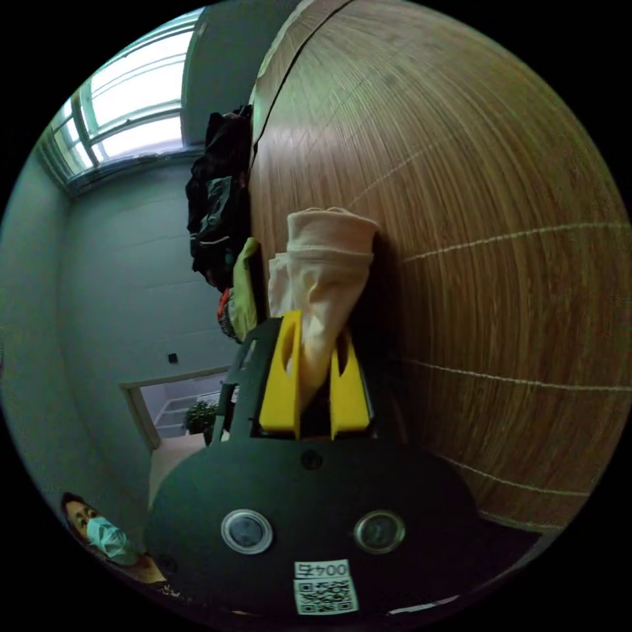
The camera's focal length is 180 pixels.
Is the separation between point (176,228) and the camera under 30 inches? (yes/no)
No
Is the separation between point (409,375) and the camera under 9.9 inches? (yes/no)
Yes
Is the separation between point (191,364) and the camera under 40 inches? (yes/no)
No
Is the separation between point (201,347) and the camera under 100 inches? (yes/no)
Yes
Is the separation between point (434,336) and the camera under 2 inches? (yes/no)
No
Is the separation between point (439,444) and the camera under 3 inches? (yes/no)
No
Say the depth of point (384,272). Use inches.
5.1 inches
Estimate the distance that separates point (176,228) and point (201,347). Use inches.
57.3 inches
